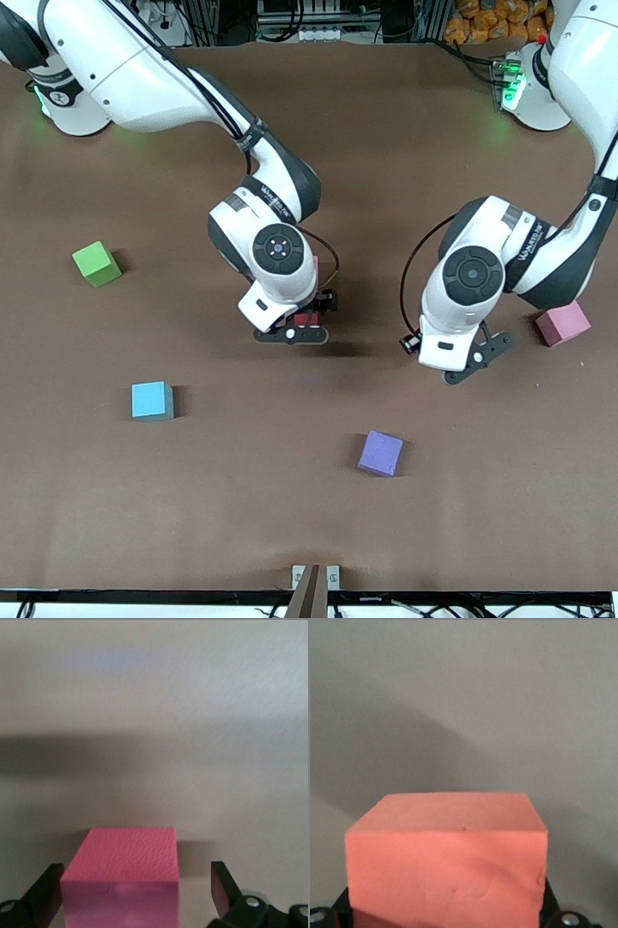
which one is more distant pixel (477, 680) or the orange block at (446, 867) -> Pixel (477, 680)
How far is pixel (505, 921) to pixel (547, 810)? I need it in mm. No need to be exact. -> Approximately 129 mm
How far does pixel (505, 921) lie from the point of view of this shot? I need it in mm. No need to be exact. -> Approximately 119 mm
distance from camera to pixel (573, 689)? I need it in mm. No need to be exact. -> Approximately 219 mm
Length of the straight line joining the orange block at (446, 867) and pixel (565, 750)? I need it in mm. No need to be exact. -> Approximately 138 mm
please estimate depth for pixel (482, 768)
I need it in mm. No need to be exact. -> Approximately 239 mm
